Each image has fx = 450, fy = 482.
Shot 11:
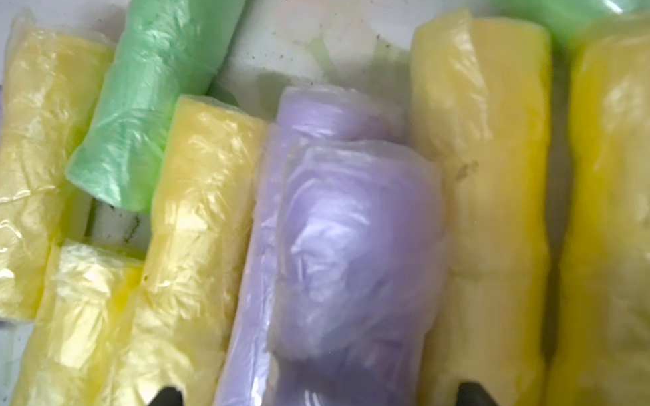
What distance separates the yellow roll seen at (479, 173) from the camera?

approximately 10.7 cm

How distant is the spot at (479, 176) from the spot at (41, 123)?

approximately 15.5 cm

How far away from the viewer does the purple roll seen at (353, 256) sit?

approximately 9.4 cm

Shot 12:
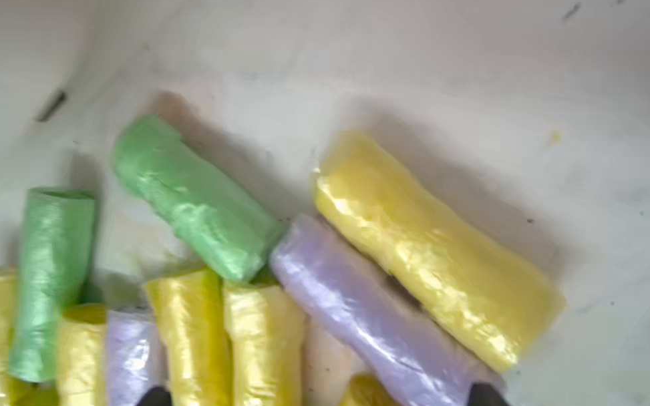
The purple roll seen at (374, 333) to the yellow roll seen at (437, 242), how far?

approximately 4.5 cm

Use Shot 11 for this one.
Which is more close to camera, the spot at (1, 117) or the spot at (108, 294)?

the spot at (108, 294)

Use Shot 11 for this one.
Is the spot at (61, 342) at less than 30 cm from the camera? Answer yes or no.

yes

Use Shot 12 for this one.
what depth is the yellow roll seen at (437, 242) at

approximately 18.6 cm

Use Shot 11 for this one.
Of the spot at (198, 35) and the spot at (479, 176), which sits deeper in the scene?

the spot at (198, 35)

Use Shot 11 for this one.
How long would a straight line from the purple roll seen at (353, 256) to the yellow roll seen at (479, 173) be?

approximately 3.8 cm

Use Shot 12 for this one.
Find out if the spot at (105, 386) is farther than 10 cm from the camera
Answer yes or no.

yes

